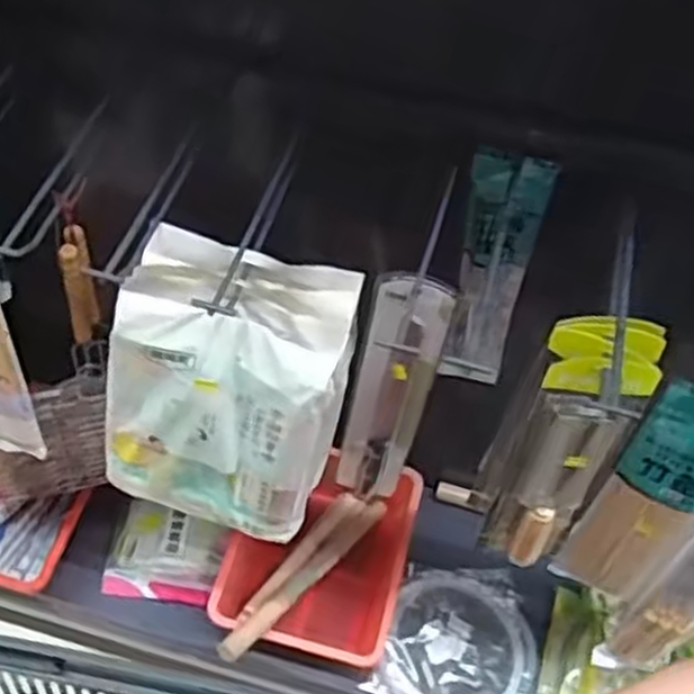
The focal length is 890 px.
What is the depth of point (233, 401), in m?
0.901
